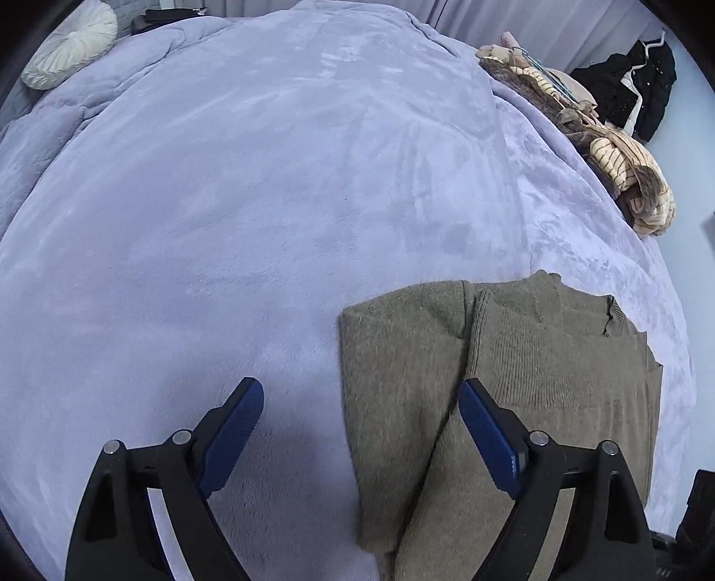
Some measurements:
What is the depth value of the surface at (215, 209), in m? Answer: Somewhere near 0.157 metres.
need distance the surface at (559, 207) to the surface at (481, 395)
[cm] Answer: Best guess: 33.7 centimetres.
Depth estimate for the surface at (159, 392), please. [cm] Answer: Somewhere near 11.4 centimetres.
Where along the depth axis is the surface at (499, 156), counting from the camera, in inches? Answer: I'd estimate 11.3 inches.
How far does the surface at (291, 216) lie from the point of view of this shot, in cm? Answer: 17.1 centimetres from the camera.
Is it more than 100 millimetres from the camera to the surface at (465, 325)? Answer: yes
